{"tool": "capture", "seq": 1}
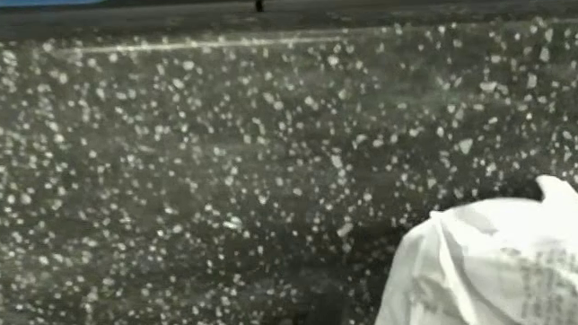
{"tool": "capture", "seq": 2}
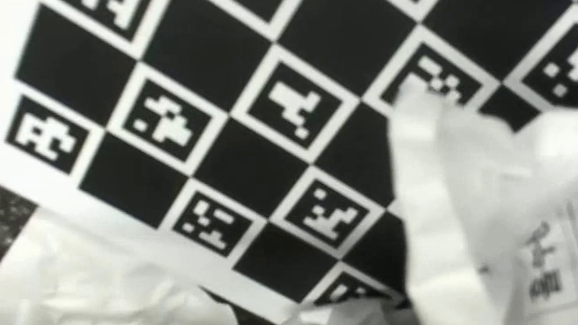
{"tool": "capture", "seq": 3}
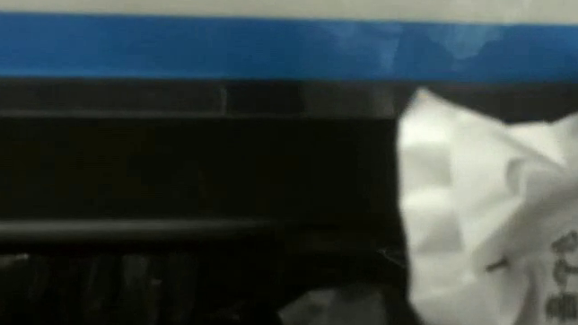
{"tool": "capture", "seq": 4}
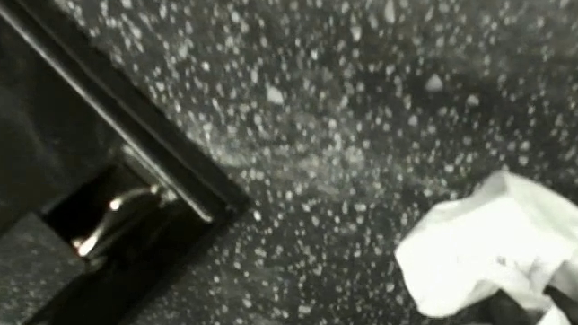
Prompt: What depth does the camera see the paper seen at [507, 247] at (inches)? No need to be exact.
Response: 6 inches

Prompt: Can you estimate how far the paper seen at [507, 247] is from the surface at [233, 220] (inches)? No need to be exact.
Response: 4 inches

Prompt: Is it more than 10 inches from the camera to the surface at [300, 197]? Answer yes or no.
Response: no

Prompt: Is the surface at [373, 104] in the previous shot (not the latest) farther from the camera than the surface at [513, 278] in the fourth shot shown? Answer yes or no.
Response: no

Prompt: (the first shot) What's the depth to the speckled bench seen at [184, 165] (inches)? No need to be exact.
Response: 8 inches

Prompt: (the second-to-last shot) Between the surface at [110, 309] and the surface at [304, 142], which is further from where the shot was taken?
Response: the surface at [110, 309]

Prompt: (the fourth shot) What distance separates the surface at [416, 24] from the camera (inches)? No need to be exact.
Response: 7 inches

